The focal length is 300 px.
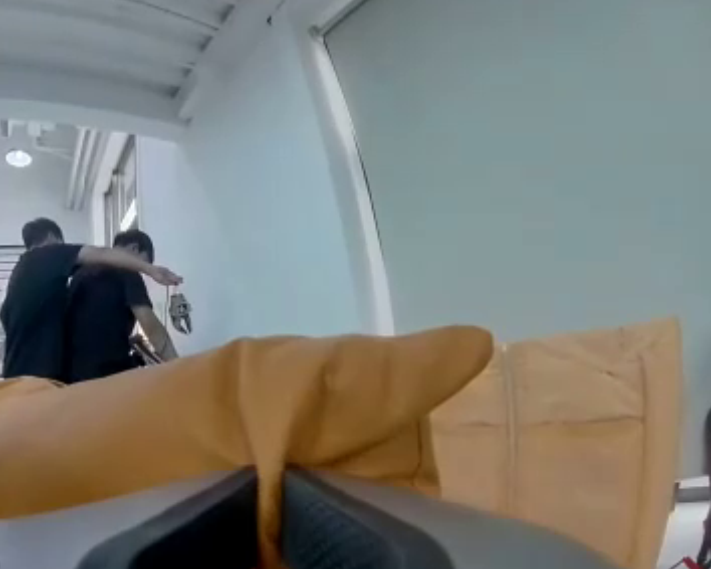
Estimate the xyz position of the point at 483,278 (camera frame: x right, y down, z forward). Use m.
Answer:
(0.421, -0.023, 1.022)

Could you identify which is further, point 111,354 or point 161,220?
point 161,220

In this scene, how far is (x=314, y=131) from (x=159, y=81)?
147.2 cm

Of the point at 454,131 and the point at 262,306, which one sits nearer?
the point at 454,131

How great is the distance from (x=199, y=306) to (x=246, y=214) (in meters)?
0.719

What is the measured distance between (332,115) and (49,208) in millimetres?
7035

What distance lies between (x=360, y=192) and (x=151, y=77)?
174.2 centimetres

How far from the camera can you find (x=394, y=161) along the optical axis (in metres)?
1.204

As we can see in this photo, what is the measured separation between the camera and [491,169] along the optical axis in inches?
39.45

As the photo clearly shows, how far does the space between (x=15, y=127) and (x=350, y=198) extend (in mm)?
6814

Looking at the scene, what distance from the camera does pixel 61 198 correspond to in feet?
14.947

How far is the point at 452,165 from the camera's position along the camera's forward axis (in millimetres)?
1076

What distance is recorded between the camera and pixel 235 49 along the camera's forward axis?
1480 millimetres

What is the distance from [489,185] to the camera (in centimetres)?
100.9

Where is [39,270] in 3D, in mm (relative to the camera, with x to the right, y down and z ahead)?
(-1362, -105, 876)

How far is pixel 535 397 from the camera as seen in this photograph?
0.693m

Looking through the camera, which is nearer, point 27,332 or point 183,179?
point 27,332

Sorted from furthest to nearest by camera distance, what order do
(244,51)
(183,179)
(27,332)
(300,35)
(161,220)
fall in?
(161,220) → (183,179) → (244,51) → (300,35) → (27,332)

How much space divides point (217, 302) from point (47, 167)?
7010 mm

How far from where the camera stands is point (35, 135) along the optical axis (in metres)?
3.504

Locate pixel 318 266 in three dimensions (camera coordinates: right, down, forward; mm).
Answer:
(-140, -71, 1171)

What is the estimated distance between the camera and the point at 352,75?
4.262ft

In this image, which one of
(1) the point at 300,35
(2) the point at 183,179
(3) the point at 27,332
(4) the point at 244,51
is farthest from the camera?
(2) the point at 183,179
